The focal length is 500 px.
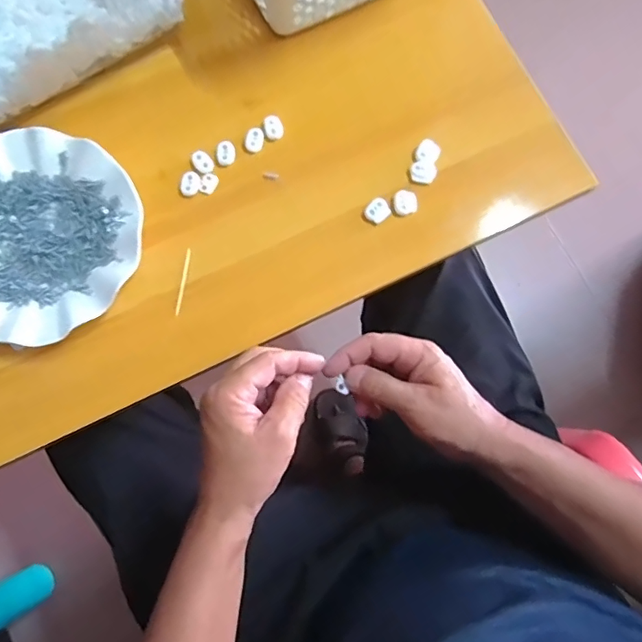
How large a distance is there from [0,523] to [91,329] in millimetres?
629

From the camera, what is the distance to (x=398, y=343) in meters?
0.39

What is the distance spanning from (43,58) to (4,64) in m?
0.03

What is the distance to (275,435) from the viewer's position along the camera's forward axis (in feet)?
1.10

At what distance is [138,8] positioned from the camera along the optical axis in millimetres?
458

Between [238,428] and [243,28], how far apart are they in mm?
392

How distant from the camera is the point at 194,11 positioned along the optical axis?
491 millimetres

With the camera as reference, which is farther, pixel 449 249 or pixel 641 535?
pixel 449 249

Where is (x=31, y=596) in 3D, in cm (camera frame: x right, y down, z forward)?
(-44.3, 42.2, 74.2)

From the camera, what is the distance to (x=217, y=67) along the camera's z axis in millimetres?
490

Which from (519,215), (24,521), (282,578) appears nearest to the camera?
(282,578)

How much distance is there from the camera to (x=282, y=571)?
1.344 feet

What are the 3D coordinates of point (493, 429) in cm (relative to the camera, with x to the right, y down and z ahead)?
(12.5, 7.9, 36.6)

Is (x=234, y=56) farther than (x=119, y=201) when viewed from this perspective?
Yes

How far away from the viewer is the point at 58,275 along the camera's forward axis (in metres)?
0.42

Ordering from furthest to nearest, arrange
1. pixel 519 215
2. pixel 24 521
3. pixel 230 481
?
1. pixel 24 521
2. pixel 519 215
3. pixel 230 481

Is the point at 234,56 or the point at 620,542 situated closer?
the point at 620,542

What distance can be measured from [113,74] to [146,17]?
0.200 feet

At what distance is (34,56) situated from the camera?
410 millimetres

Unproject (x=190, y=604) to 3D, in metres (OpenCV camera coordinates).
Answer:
(-0.085, 0.185, 0.319)

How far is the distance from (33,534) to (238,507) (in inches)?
28.43

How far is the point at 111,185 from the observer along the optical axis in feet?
1.42

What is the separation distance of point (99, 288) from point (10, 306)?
0.08 m
